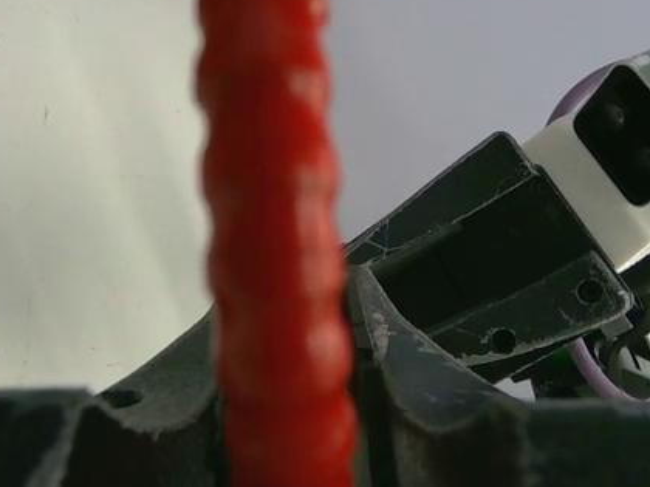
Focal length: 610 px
Could you estimate how far the spot at (x=482, y=220) is from the camera? No need to be exact.
about 21 cm
How far does the camera sit from the spot at (x=533, y=8)? No need to be exact.
about 70 cm
Guess how far the spot at (x=384, y=36) is from the lens. No need to be exact.
about 75 cm
In terms of depth, which comes first from the camera: the spot at (x=647, y=155) or the spot at (x=407, y=130)?
the spot at (x=647, y=155)
What's the distance to the spot at (x=424, y=248) from the camera position? No need to be exact.
about 21 cm
The spot at (x=511, y=190): less than 30 cm from camera? Reply YES or NO.
YES
Checking: how far is the spot at (x=407, y=130) from the spot at (x=533, y=8)? No need to be exact.
about 21 cm
Estimate how far the spot at (x=384, y=36) lies from the spot at (x=482, y=220) in the physical scene. No need to be exact.
about 60 cm
